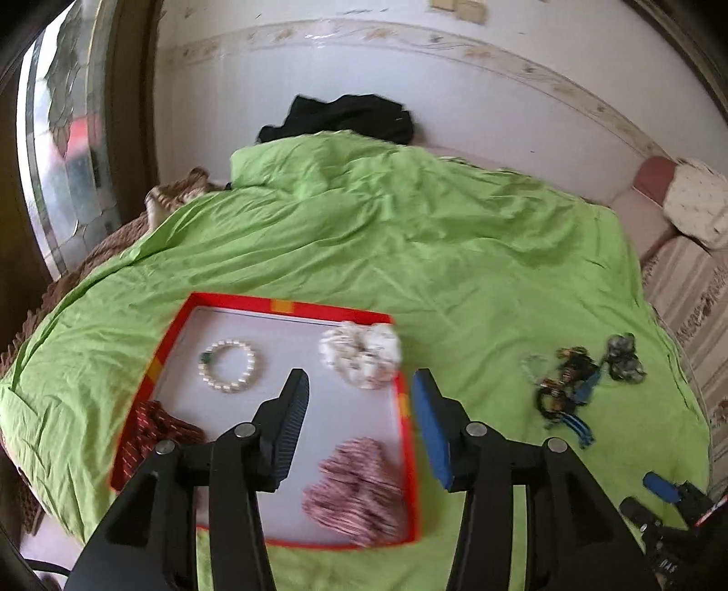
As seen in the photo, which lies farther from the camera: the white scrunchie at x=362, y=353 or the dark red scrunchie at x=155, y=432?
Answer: The more distant is the white scrunchie.
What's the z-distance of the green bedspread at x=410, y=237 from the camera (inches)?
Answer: Maybe 22.3 in.
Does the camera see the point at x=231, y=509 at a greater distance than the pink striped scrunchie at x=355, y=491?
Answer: No.
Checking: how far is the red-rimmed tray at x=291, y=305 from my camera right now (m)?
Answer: The depth is 0.341 m.
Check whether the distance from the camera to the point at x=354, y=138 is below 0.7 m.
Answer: Yes.
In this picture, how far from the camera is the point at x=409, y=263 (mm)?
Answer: Roughly 500 mm.
